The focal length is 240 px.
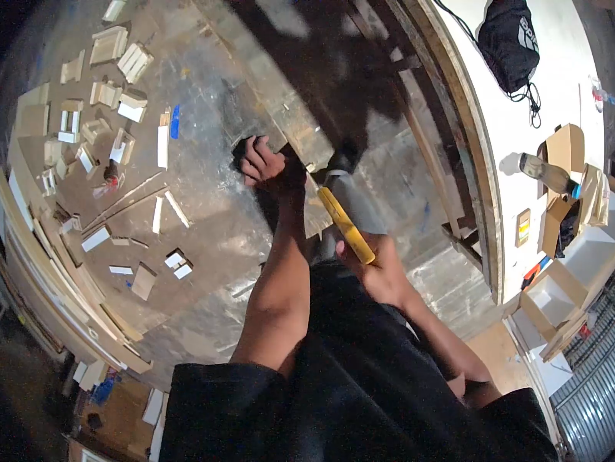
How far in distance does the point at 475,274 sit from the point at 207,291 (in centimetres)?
202.3

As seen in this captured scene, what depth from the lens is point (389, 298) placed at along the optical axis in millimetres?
283

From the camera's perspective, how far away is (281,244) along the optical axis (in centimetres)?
37.5

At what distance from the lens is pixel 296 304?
0.296 metres

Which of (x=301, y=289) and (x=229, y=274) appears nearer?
(x=301, y=289)

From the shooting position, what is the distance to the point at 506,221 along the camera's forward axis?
2.056 ft

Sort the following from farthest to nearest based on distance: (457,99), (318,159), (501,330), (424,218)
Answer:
(501,330), (424,218), (318,159), (457,99)

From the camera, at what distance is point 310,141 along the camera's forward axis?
45.01 inches

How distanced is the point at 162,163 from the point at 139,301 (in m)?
0.465

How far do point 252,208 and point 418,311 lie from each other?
0.401m

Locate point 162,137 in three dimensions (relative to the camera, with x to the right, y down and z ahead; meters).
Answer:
(-0.322, -0.200, 0.419)

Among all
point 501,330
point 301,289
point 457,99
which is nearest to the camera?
point 301,289

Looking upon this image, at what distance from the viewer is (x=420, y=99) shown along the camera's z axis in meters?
1.018

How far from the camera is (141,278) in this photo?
0.577 m

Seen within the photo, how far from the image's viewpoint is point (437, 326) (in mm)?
280

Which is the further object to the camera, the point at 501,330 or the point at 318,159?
the point at 501,330

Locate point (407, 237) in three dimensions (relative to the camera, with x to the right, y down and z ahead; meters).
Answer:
(0.647, 0.044, 1.454)

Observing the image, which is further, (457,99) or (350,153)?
(350,153)

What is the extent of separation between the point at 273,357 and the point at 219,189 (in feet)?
1.282

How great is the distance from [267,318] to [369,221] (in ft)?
1.625

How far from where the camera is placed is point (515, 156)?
1.649 ft

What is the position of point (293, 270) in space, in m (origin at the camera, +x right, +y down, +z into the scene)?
(-0.020, 0.055, 0.327)

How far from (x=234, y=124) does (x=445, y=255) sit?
1634 mm
